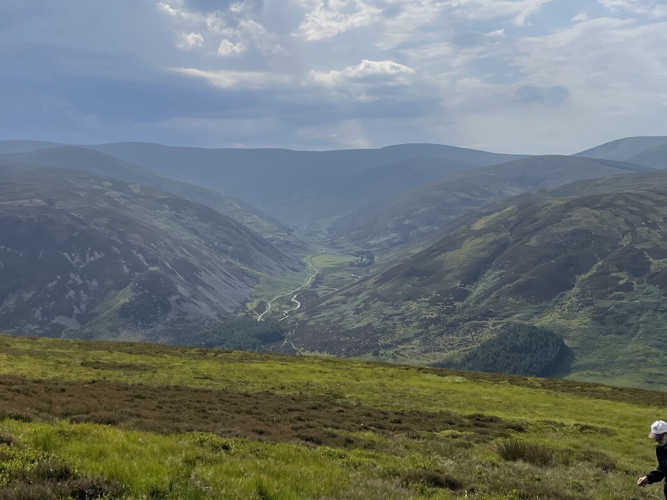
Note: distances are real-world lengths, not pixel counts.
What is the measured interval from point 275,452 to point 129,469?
21.4ft

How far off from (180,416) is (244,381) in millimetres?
23964

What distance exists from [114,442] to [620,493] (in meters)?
18.1

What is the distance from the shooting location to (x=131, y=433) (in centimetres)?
2329

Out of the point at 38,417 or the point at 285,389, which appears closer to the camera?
the point at 38,417

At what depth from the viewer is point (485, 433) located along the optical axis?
3651 centimetres

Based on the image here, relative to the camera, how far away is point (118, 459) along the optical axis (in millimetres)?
17774

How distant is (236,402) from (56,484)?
25.6 m

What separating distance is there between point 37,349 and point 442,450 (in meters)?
55.0

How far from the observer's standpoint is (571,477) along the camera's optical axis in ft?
79.1

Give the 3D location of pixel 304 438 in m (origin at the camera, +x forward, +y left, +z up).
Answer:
(28.13, 1.13, -8.66)

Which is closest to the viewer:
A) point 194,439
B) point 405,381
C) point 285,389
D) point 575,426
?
point 194,439

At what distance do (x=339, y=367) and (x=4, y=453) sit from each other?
6390cm

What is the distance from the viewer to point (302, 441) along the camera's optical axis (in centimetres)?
2693

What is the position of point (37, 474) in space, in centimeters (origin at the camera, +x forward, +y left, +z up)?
(1583, 723, -550)

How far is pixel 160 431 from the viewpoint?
2566 cm

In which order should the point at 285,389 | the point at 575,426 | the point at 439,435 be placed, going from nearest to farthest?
the point at 439,435, the point at 575,426, the point at 285,389

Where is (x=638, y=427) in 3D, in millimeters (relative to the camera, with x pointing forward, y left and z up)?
(45886, -24671, -14265)

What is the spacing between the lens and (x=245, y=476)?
58.2ft

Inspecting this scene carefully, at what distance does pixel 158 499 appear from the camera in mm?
15773

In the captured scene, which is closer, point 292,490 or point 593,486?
point 292,490

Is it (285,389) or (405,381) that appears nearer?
(285,389)

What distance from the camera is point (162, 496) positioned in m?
15.9
